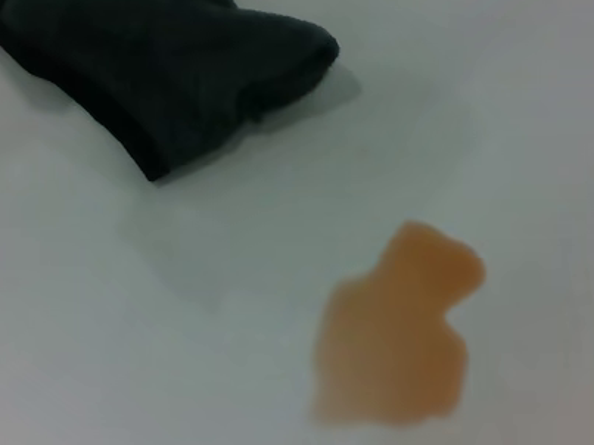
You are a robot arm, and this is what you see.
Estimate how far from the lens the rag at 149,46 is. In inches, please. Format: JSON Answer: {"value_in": 12.6}
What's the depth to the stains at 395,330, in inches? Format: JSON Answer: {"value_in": 11.3}
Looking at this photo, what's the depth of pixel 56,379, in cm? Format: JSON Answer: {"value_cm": 28.9}
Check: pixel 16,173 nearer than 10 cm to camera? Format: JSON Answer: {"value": false}
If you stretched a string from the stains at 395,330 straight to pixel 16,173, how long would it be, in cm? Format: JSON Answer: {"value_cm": 15.1}
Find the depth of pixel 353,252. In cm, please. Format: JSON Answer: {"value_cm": 30.2}
